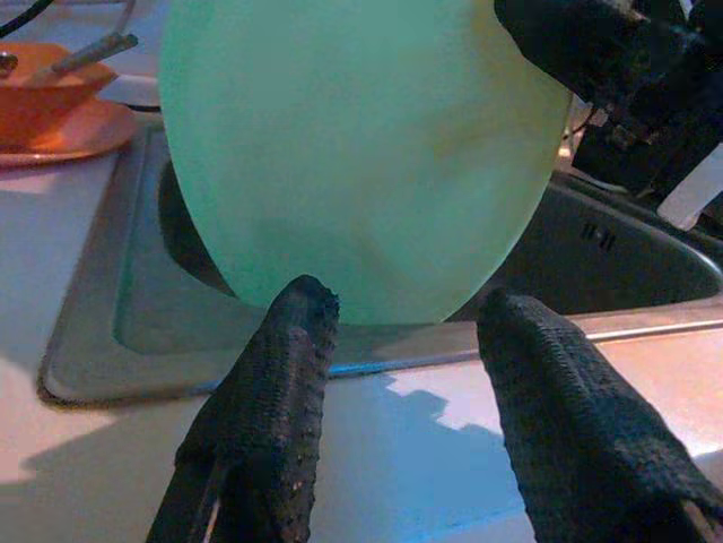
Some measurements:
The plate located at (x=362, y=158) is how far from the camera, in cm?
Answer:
17.5 centimeters.
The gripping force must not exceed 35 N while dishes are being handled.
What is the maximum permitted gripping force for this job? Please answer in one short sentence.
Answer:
The maximum permitted gripping force is 35 N.
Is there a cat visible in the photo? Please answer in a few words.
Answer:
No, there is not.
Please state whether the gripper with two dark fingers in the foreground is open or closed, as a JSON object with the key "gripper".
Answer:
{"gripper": "open"}
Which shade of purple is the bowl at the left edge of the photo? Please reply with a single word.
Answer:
Orange
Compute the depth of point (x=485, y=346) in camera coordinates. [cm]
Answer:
9.8 centimeters.
